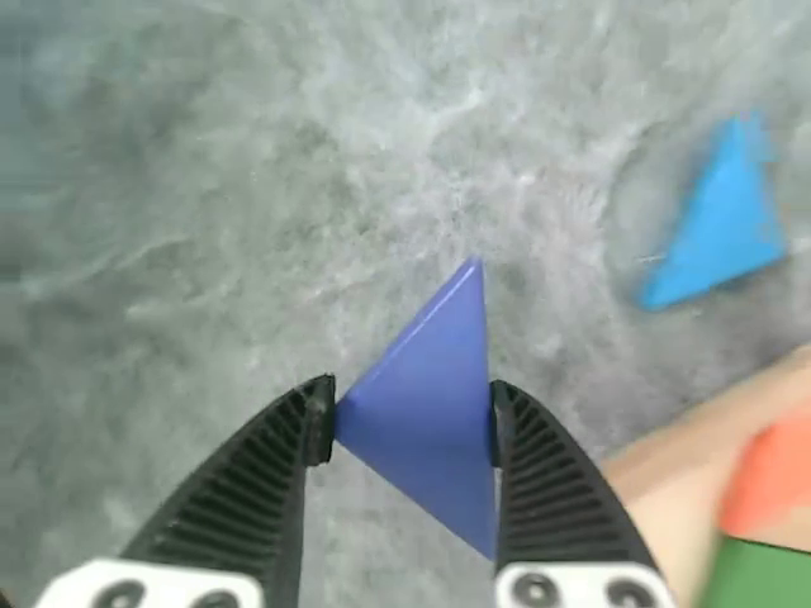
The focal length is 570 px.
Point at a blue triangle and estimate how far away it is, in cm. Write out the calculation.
Position in the image: (727, 237)
Edge pixels: (687, 208), (783, 255)
Size in pixels = sqrt((783 - 687)^2 + (255 - 208)^2) = 107 px
Actual size: about 2.6 cm
Depth = focal length * actual size / size in pixels = 570 * 2.6 / 107 = 13.9 cm
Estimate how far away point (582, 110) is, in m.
0.137
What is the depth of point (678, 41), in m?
0.134
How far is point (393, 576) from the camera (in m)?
0.166
